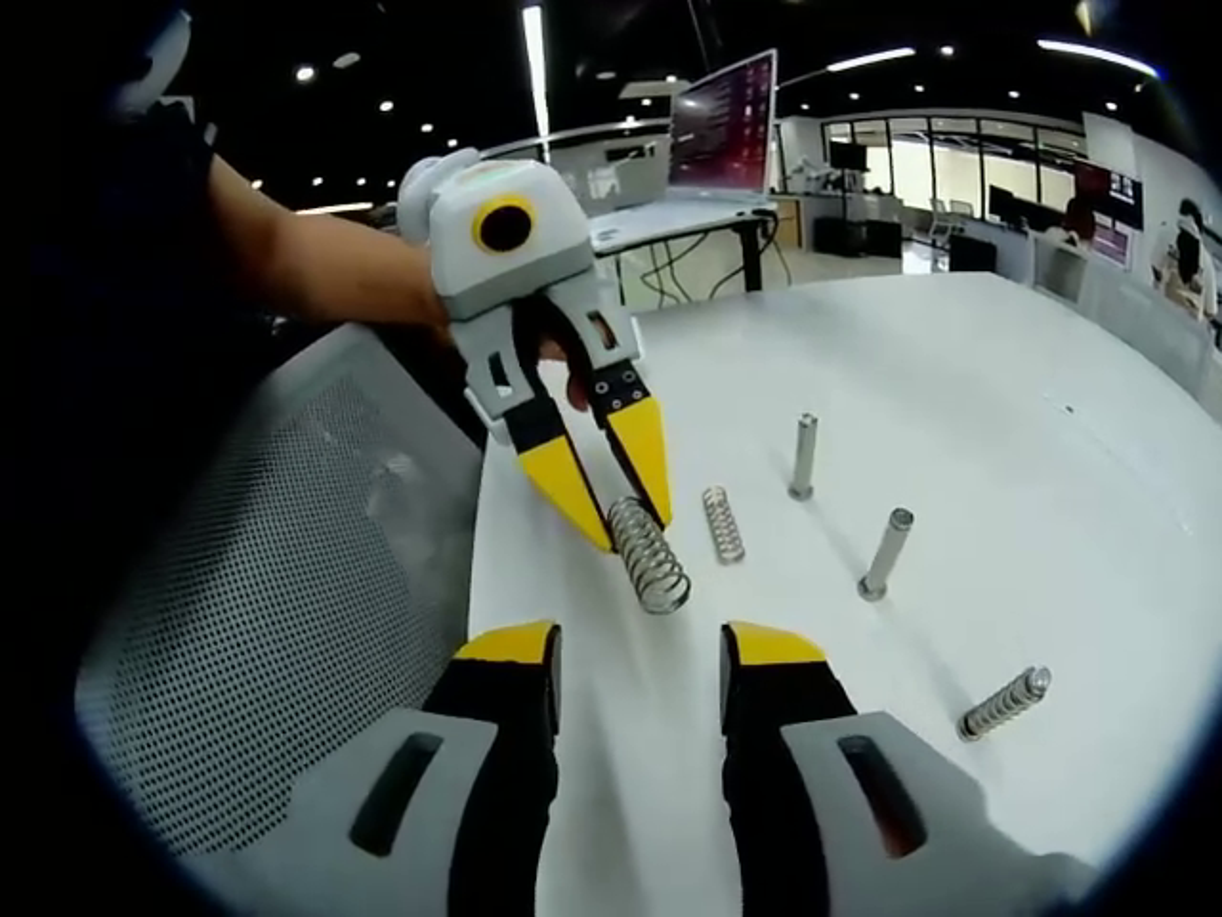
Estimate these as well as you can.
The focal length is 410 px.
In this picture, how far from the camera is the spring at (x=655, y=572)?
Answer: 0.13 metres from the camera.
